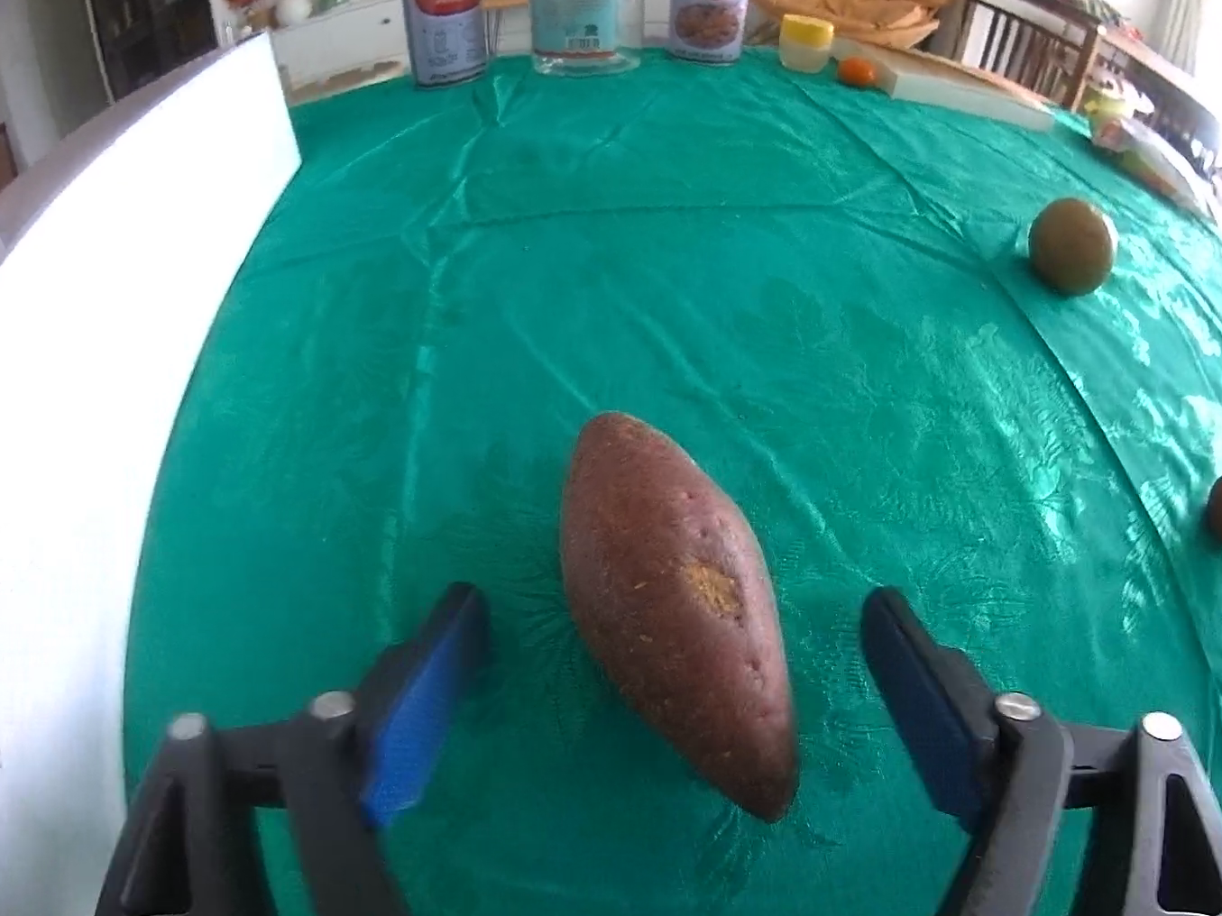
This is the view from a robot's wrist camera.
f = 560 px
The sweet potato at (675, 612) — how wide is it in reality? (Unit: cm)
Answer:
Around 3.5 cm, I'd say.
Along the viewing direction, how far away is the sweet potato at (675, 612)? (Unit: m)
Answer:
It's 0.089 m away.
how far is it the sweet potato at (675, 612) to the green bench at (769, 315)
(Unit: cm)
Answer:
About 12.8 cm apart.
